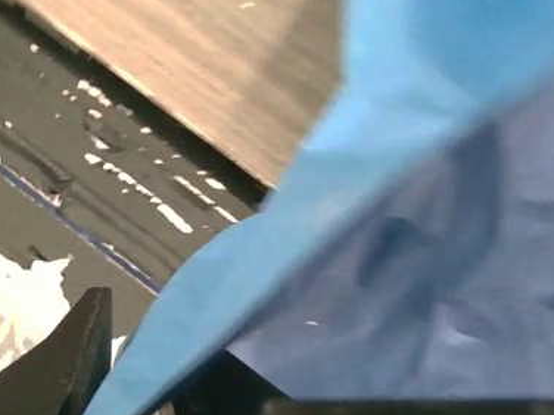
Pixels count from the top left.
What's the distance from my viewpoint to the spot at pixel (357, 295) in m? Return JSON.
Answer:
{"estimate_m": 0.226}
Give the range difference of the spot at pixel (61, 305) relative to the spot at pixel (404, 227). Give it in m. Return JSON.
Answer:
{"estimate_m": 0.064}
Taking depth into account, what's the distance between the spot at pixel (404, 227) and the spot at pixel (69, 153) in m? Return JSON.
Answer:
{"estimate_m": 0.126}
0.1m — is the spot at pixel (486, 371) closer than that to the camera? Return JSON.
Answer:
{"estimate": false}
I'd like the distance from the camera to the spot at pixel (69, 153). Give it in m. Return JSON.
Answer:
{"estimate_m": 0.241}
